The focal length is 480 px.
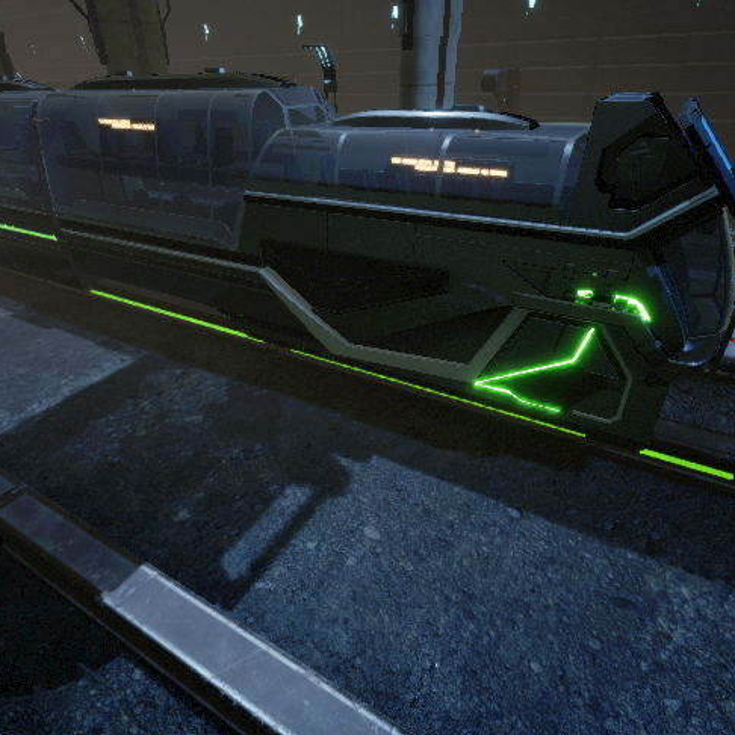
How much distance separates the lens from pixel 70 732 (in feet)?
16.0

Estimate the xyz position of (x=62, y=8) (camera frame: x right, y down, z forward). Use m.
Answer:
(-20.69, -24.34, 31.80)

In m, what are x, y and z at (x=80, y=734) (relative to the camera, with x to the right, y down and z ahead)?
(-2.95, 3.77, 4.93)

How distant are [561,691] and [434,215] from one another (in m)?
6.30

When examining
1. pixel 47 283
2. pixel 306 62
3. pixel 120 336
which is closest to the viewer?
pixel 120 336

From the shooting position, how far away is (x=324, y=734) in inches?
185

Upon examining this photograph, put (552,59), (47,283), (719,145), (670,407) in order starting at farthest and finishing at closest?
(552,59), (47,283), (670,407), (719,145)

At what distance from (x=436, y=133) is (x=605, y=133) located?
7.23 m

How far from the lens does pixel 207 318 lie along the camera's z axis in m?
13.3

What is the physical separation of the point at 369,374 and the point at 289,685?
689cm

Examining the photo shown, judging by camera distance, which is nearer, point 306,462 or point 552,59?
point 306,462

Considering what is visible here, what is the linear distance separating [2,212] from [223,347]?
25.3 ft

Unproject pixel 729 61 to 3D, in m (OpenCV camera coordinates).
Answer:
(13.14, -11.15, 17.91)

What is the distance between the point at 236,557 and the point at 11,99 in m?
21.9

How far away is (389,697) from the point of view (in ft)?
18.5

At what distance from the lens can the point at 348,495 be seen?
8.28 m

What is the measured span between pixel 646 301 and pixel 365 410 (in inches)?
222

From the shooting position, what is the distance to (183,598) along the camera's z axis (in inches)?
232

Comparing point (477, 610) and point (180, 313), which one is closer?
point (477, 610)

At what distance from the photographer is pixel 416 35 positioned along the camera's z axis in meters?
10.4

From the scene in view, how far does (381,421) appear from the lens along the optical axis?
999 centimetres

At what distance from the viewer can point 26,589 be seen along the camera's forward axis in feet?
22.0

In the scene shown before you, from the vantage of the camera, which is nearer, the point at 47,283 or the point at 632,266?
the point at 632,266
